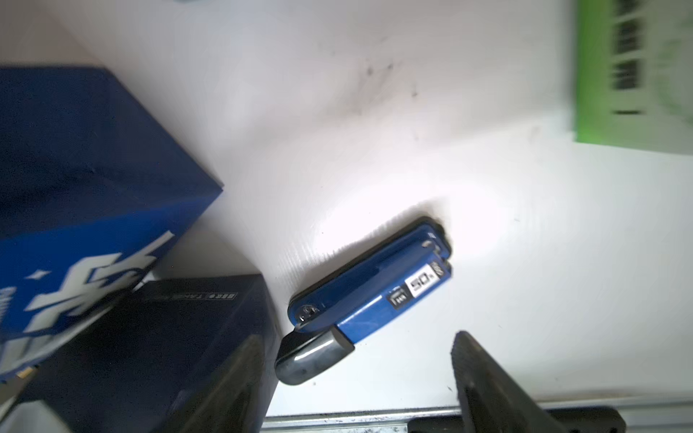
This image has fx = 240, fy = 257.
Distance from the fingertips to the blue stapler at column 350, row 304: 7.8 cm.
